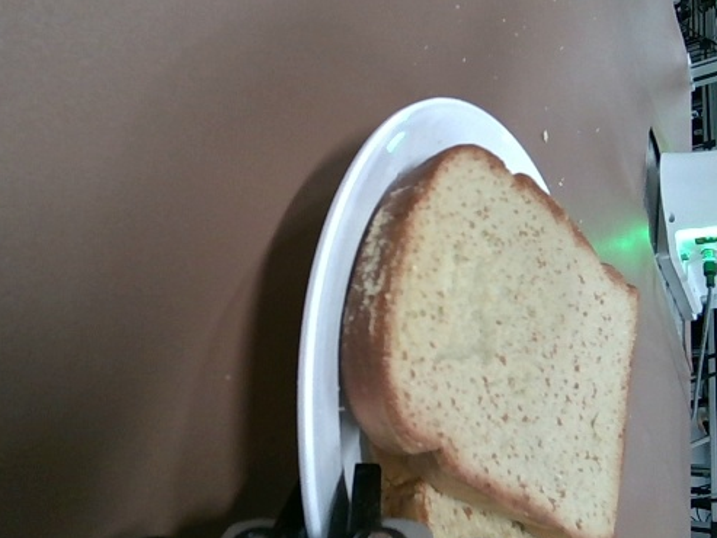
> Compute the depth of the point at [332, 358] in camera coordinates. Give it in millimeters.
139 millimeters.
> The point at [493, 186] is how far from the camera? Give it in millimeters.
182 millimeters.
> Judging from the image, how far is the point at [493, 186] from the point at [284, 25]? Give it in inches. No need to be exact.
4 inches.
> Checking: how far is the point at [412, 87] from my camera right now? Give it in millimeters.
258 millimeters.
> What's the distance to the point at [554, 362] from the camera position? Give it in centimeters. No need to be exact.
19 centimeters.
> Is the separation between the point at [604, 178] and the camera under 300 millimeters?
Nope.
